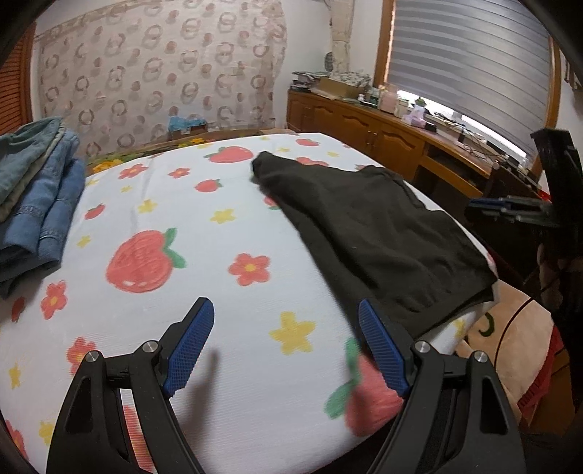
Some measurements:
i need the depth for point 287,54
1562 millimeters
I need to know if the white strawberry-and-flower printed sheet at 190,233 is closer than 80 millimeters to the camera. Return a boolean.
false
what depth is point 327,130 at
1645 millimeters
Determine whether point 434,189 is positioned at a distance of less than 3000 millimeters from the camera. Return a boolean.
true
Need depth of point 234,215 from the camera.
232 millimeters
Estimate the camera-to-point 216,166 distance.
313 millimeters
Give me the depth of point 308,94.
1650 millimeters
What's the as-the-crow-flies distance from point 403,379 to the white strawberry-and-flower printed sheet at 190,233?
206 millimeters
